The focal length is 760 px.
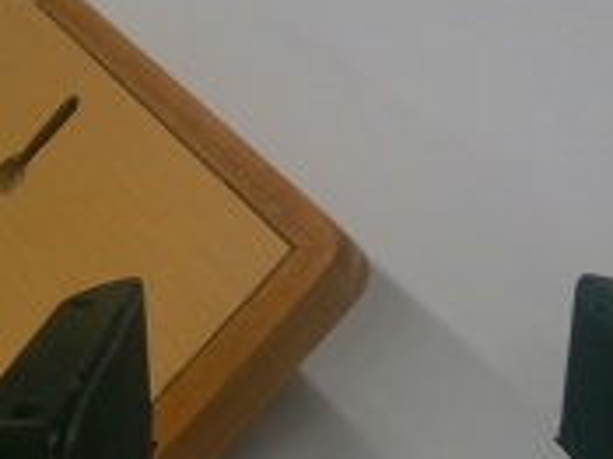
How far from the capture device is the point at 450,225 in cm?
22.0

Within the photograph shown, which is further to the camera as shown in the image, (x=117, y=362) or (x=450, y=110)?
(x=450, y=110)

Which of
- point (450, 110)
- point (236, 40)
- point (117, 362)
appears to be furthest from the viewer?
point (236, 40)

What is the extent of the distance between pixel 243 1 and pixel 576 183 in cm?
14.5

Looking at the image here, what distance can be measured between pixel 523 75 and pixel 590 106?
24 mm

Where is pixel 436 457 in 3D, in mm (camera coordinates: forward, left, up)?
(179, -31, -54)

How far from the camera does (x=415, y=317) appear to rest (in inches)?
8.01

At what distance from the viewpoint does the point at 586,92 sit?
0.244m

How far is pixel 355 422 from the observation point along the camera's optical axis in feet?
0.614

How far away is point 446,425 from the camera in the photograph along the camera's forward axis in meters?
0.184

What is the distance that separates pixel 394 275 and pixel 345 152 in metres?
0.049

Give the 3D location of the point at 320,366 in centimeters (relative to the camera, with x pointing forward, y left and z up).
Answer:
(19.8, -0.4, -3.6)

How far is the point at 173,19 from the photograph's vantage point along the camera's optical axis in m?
0.294

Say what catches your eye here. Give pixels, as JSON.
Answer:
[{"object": "board", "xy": [82, 247]}]

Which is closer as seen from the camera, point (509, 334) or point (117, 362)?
point (117, 362)

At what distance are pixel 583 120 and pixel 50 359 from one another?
20.1 cm

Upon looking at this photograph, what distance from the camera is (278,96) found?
0.261m

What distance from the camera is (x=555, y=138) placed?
235mm
